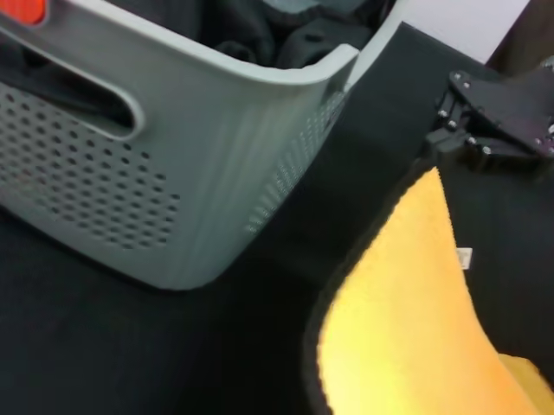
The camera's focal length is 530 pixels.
checking depth order, the box @ x=200, y=173 or the spot at x=344, y=207 nearer the camera? Answer in a sentence.
The box @ x=200, y=173 is in front.
Quick one: depth of the spot at x=529, y=266 in meters? Tell me briefly.
Roughly 0.540m.
Answer this for the image: the spot at x=319, y=169 closer to the camera than the spot at x=212, y=147?
No.
Distance of the spot at x=294, y=220 from camera < 0.3m?
No.
Measure how much further back the spot at x=415, y=67 is relative to the spot at x=197, y=304. I need it in meters. Tell me briefly.
Around 0.372m, I think.
